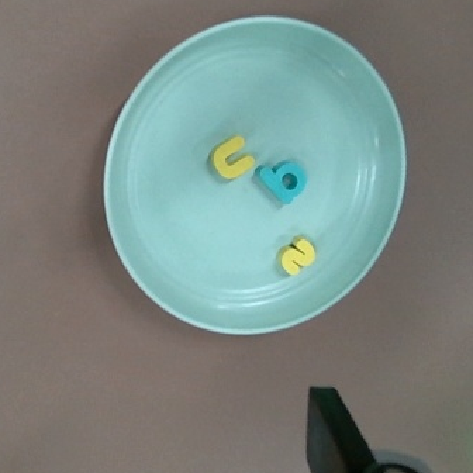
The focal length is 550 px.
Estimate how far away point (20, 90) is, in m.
0.315
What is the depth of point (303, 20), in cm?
34.9
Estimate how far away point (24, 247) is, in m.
0.335
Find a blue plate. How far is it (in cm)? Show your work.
Pixel: (200, 237)
Opposite edges: (254, 19), (254, 332)
Size in pixels = 332 − 19 = 313 px
Actual size ≈ 20.0 cm
Distance = focal length × actual size / size in pixels = 550 × 20.0 / 313 = 35.1 cm
